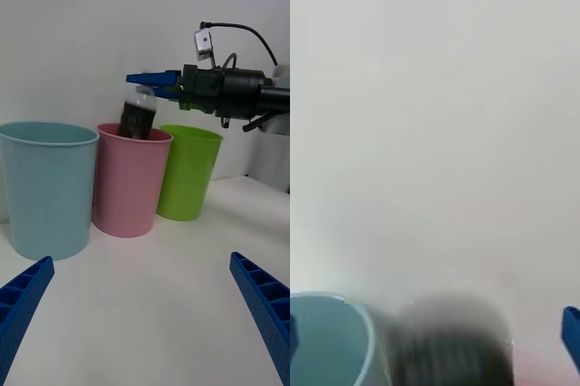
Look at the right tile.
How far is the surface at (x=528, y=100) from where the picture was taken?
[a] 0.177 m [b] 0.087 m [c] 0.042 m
a
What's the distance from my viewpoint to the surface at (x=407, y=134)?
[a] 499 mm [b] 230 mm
b
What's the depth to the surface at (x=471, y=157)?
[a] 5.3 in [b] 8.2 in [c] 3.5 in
b
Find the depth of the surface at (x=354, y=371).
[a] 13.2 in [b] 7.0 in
a
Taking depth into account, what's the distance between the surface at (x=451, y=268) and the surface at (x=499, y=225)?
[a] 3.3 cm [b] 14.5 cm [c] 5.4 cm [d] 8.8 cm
c
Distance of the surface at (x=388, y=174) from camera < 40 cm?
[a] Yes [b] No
a
